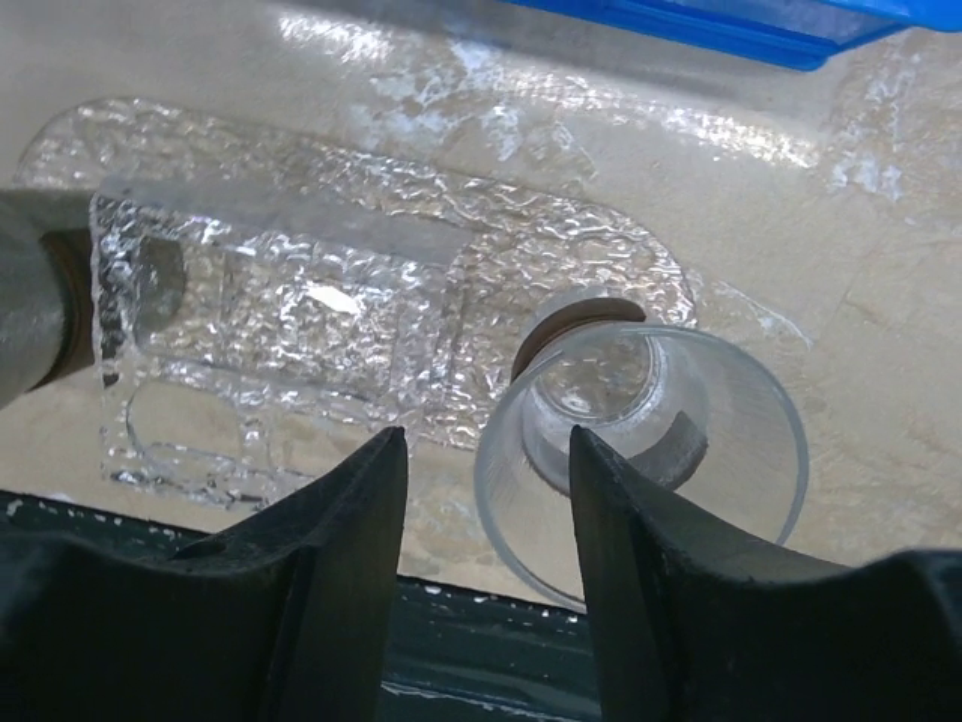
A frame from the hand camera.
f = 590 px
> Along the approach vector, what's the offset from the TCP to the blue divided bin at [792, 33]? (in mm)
128 millimetres.
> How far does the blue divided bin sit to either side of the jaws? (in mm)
Right: 101 millimetres.
